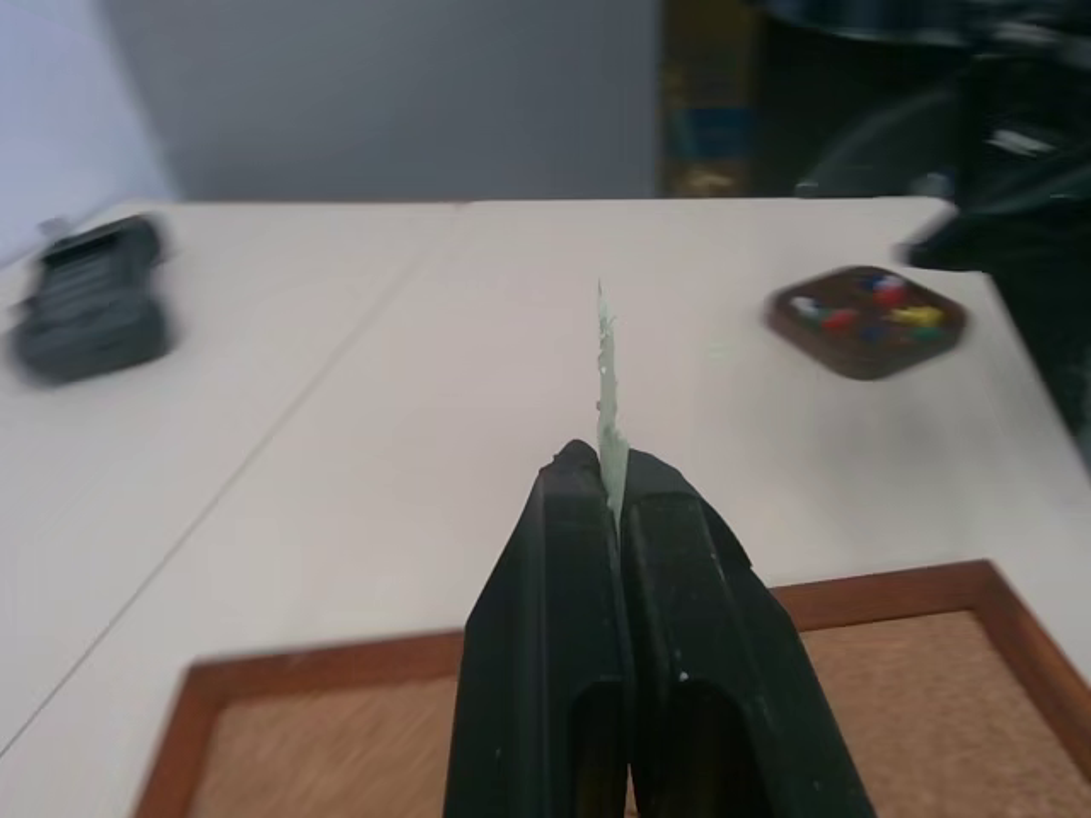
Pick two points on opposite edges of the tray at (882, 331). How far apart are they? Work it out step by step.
True span ~ 8.9 cm
Endpoints: (790, 286), (934, 356)
Span in the image = sqrt((934 - 790)**2 + (356 - 286)**2) = 160 px
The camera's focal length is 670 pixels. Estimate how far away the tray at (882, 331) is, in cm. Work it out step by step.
Depth = focal length * true span / span in the image = 670 * 8.9 / 160 = 37.3 cm
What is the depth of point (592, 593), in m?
0.063
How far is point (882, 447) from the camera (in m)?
0.310
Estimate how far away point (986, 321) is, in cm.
38.2
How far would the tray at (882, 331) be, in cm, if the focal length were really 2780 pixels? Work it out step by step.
Depth = focal length * true span / span in the image = 2780 * 8.9 / 160 = 154.6 cm
